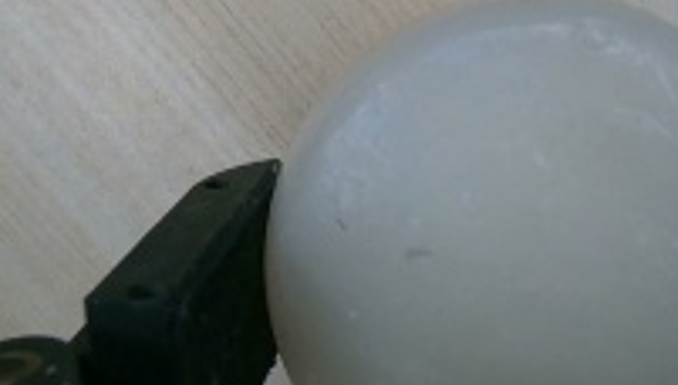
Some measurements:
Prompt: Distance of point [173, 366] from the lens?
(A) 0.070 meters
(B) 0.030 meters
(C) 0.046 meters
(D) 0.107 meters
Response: (A)

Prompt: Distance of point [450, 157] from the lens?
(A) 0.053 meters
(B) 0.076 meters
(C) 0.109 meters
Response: (B)

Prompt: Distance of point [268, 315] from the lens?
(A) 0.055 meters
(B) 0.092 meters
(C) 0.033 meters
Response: (B)

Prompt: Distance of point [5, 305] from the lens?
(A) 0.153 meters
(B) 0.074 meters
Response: (A)

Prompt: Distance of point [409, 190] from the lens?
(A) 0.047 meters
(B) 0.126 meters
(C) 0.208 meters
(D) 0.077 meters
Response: (D)

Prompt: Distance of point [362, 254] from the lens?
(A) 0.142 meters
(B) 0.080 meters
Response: (B)

